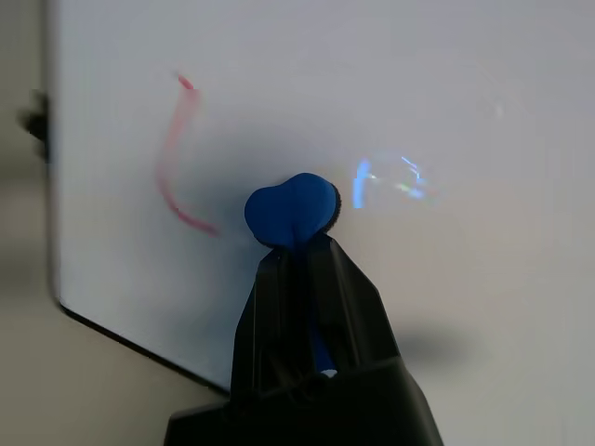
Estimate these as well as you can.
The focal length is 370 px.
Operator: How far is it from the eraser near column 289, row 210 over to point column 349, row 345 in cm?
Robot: 6.0 cm.
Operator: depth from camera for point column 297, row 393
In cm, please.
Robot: 6.8 cm.
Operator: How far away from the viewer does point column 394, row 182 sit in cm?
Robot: 15.2 cm.
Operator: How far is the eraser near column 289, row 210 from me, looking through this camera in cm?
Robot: 12.9 cm.
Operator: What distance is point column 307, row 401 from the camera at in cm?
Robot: 6.6 cm.
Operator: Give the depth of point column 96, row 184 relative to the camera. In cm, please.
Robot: 19.5 cm.
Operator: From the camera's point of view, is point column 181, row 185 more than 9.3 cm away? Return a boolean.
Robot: True
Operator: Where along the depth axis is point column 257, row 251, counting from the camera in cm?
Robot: 17.4 cm.
